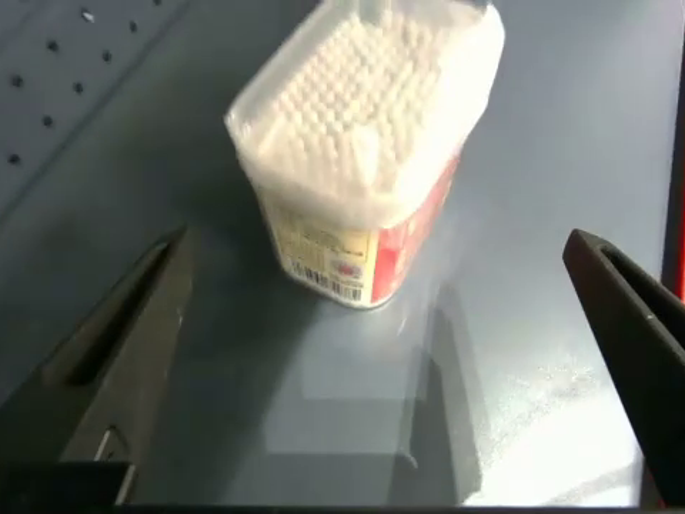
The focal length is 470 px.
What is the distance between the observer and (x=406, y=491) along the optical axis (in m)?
0.162

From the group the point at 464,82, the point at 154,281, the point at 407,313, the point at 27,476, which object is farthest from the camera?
the point at 407,313

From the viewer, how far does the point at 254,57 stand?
0.267 meters

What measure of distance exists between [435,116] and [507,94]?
0.437 feet

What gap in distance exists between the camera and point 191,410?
17.9cm

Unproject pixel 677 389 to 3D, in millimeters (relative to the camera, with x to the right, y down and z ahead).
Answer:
(58, 23, 81)

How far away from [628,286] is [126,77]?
0.260 meters

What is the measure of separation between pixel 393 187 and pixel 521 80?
0.545 feet

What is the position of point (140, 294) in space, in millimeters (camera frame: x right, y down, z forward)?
(-40, 8, 95)

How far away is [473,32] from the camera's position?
144 millimetres

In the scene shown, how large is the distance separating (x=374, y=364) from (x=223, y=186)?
11.1cm

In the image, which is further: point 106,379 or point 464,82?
point 464,82

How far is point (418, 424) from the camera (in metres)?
0.172

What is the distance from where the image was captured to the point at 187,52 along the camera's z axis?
0.268m

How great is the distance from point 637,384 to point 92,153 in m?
0.246

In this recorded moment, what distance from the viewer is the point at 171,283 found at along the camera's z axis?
0.340 feet

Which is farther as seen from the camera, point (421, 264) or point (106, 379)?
point (421, 264)

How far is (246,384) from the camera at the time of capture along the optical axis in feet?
0.599

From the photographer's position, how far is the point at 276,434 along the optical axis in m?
0.174

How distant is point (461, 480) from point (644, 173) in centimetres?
16.0

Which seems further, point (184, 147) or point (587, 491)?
point (184, 147)

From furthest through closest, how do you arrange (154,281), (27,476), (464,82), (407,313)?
(407,313), (464,82), (154,281), (27,476)

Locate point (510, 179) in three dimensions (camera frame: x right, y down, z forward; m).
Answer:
(0.078, -0.036, 0.220)
